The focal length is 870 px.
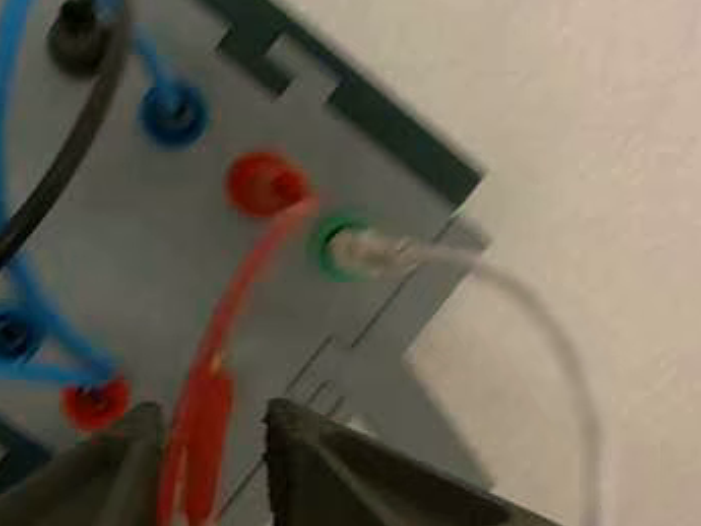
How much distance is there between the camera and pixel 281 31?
17.8 cm

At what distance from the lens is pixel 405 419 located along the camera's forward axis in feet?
0.641

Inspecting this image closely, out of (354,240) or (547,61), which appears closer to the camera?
(354,240)

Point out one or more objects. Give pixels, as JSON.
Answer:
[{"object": "red wire", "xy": [230, 295]}, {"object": "white wire", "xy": [567, 342]}, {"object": "black wire", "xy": [66, 169]}]

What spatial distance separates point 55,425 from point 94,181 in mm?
53

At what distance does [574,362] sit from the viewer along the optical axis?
302 millimetres

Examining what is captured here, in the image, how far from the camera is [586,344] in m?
0.303

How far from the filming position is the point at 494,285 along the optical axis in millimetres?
291

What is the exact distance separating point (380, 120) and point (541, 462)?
162mm

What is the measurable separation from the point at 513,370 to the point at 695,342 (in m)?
0.062

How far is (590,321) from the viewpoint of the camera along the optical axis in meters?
0.302

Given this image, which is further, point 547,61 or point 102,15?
point 547,61

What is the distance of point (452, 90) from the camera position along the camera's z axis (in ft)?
0.915

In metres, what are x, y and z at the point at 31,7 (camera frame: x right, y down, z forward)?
(-0.063, -0.051, 0.163)

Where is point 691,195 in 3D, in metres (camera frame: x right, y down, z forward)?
(0.105, -0.021, 0.305)

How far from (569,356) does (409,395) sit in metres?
0.121

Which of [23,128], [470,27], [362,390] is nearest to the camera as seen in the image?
[23,128]

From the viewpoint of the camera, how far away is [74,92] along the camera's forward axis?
0.550 ft
